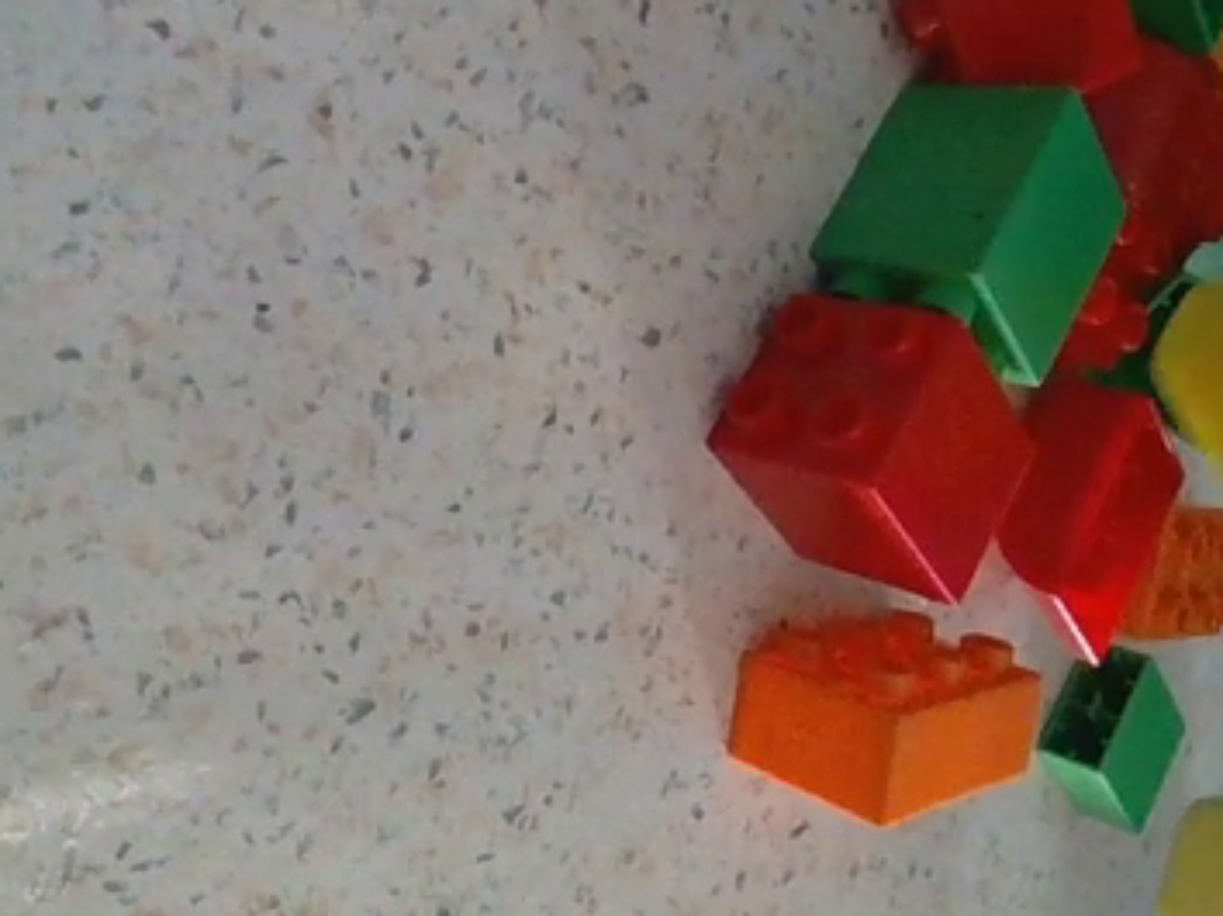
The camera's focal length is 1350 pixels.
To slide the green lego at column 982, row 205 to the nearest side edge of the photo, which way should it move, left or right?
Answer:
Right.
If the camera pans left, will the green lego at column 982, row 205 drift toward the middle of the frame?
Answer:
No.
